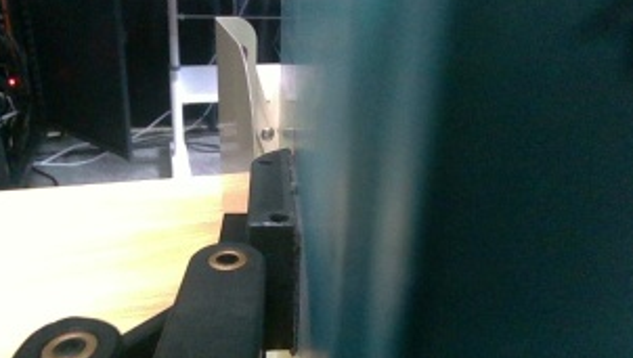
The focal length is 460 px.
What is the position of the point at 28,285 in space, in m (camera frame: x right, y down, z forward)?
(-0.194, 0.072, 0.288)

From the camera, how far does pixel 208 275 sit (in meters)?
0.074

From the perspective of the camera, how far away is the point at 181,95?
1.755 m

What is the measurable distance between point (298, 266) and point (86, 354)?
43 mm

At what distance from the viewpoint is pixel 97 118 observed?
160.4 cm

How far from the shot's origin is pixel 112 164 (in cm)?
176.2

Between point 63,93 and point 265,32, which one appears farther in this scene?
point 265,32

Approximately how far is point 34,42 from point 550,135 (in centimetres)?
203.9

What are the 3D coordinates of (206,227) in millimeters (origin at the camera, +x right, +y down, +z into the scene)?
(-91, 40, 370)

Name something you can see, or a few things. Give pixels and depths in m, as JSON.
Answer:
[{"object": "teal cover", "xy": [497, 174], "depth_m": 0.043}]

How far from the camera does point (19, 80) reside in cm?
161.1

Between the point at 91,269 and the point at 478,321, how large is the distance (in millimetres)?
320

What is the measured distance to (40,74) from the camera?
1715 mm

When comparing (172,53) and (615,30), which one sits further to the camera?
(172,53)

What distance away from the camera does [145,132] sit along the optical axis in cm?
194.7

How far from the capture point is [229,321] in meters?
0.065

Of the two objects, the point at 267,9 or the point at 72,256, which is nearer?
the point at 72,256

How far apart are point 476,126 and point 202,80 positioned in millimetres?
1849
